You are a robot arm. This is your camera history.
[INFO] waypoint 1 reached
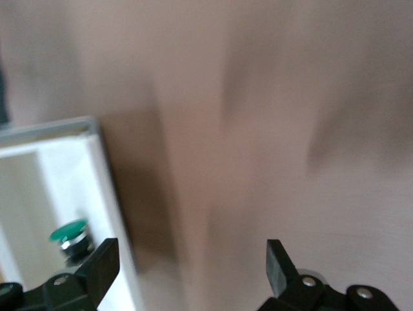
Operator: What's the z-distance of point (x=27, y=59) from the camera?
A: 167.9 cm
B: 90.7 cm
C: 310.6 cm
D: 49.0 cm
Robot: D
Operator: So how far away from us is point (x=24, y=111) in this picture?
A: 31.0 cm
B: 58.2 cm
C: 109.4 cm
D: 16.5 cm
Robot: B
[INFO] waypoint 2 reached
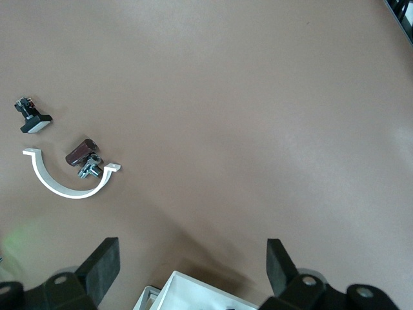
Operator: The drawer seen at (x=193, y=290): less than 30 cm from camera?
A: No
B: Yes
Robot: A
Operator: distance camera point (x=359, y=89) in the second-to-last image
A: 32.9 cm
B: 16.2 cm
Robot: B
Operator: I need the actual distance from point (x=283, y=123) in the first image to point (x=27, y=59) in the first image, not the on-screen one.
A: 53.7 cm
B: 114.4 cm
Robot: A
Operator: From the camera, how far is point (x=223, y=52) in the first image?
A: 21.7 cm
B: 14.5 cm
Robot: A
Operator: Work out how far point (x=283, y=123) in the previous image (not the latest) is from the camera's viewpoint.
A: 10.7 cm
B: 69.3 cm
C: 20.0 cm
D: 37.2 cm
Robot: C
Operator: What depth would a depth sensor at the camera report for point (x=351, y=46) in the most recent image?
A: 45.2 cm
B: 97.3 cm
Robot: A
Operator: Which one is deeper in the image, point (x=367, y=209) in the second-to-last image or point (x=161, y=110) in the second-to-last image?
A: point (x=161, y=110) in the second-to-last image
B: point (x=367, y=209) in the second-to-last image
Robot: A
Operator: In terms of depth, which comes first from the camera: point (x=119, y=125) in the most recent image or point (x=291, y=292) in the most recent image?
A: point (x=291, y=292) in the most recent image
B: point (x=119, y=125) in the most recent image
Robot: A
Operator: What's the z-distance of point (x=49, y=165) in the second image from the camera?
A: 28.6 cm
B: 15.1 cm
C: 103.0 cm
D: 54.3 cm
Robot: D
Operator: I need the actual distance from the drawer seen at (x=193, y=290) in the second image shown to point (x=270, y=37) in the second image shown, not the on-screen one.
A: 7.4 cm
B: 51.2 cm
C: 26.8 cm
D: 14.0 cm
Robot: B
